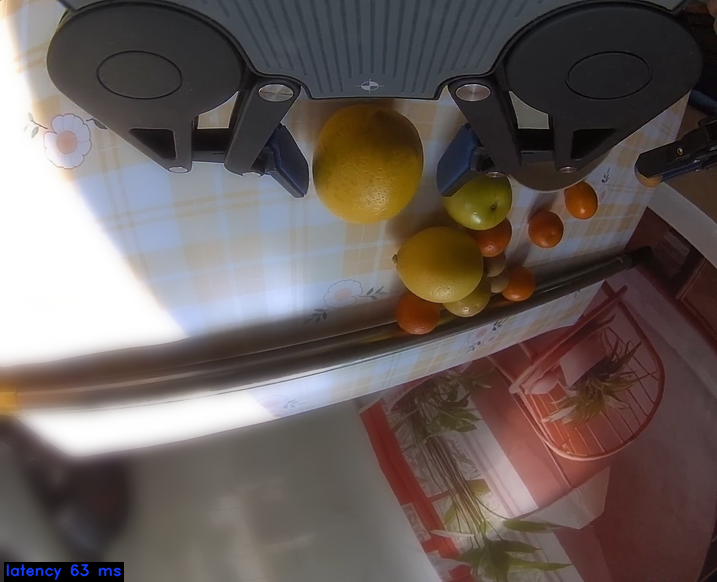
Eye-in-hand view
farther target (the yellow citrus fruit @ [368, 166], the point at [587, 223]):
the point at [587, 223]
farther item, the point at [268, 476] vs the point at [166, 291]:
the point at [268, 476]
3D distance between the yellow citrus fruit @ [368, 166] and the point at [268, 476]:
1.310 meters
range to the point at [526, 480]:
0.717 meters
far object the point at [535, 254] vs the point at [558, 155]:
the point at [535, 254]
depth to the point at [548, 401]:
0.788 meters
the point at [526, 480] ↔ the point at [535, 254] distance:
0.749 meters
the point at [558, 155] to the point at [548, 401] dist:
0.924 meters
